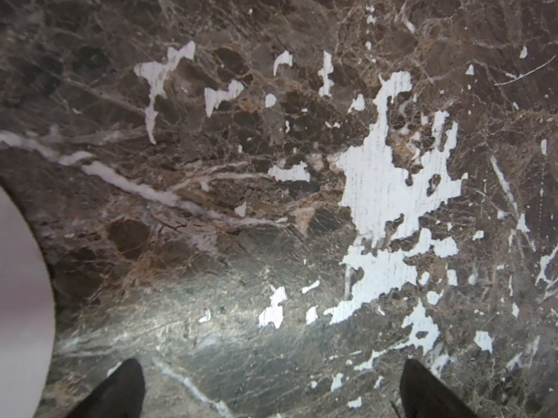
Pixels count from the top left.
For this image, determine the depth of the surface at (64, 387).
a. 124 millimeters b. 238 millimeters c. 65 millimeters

a.

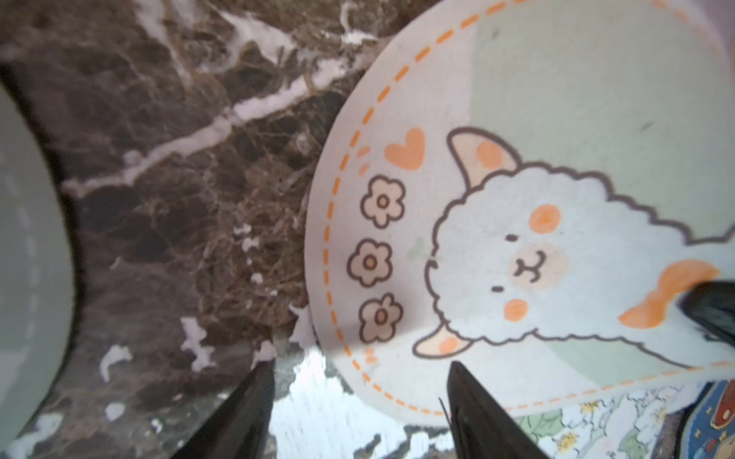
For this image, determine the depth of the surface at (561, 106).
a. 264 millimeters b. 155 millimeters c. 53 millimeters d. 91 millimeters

d.

